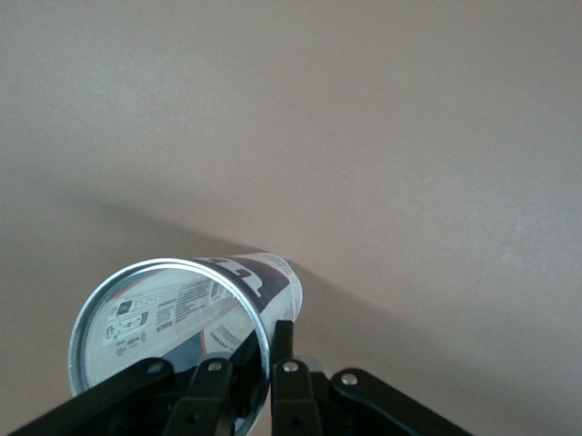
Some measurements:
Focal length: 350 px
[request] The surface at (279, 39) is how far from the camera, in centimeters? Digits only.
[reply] 32.8
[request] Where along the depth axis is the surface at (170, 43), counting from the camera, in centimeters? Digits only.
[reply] 33.4
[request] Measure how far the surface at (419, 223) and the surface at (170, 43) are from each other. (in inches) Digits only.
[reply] 11.5
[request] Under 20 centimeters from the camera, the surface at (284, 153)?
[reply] nope
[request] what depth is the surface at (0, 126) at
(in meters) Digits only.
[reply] 0.347
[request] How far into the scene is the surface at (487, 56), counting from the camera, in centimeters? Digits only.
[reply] 31.8
